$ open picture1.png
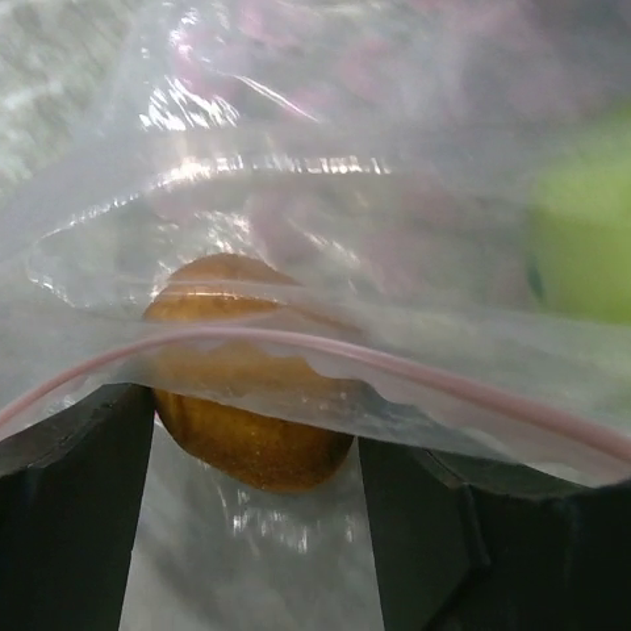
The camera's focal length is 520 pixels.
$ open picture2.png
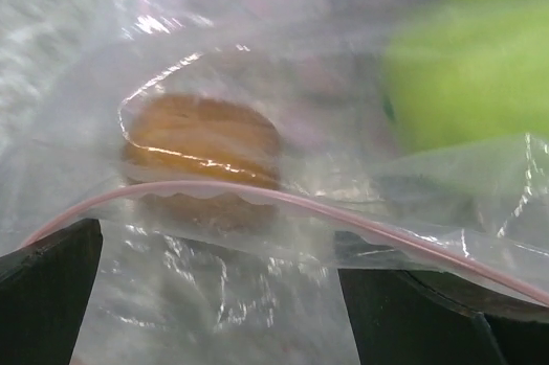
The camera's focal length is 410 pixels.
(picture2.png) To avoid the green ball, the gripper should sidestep left.
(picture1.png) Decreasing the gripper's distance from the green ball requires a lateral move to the right.
